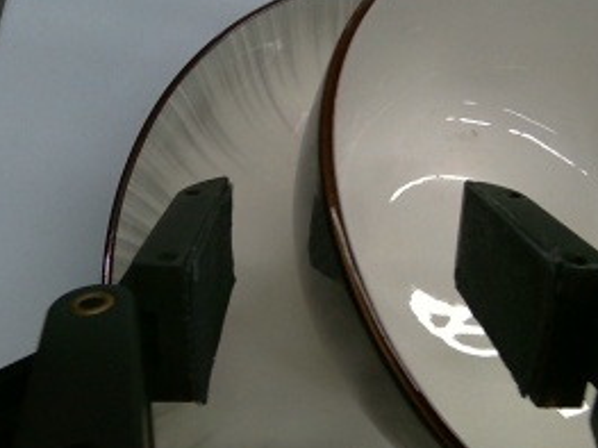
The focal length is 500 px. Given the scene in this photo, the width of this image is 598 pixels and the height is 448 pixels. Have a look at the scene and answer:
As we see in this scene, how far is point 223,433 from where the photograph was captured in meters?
0.112

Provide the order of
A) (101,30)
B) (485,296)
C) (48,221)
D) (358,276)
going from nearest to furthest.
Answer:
(358,276), (485,296), (48,221), (101,30)

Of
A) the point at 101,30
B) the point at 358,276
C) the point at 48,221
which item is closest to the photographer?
the point at 358,276

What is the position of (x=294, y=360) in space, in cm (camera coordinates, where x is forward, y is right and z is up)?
(12.6, -0.1, -3.4)

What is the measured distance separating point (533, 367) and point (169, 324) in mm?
53

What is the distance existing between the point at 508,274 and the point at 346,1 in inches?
3.84

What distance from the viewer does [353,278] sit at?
0.217 ft

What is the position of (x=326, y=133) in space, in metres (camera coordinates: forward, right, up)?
(0.072, 0.004, 0.013)

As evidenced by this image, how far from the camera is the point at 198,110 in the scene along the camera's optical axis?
0.121m

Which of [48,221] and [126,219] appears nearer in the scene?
[126,219]

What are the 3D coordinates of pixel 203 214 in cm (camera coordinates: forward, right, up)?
(8.0, -1.6, 0.2)

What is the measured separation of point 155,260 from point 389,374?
3.5 cm

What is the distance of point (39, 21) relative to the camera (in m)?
0.147

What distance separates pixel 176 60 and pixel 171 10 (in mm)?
20

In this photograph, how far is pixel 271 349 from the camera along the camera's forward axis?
0.125 metres

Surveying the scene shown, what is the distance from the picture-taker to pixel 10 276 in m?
0.122

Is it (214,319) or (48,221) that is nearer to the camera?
(214,319)

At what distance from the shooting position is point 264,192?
0.138 meters

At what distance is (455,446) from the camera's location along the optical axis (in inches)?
2.44

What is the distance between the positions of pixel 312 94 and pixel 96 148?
6.5 centimetres

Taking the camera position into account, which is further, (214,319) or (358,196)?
(358,196)

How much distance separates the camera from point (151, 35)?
15.5 cm

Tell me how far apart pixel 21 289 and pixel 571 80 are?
5.98 inches
